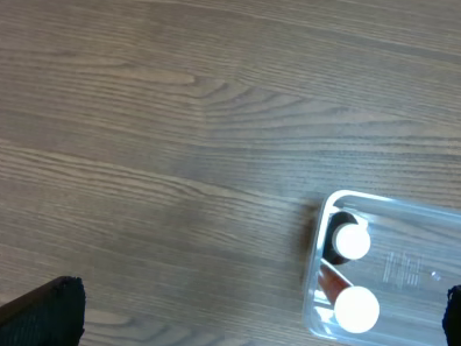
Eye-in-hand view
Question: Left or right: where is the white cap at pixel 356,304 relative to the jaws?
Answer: right

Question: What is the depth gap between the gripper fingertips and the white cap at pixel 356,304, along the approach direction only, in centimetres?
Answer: 14.1cm

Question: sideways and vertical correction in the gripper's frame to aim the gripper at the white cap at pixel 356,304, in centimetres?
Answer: right: 7.1cm, down: 15.0cm

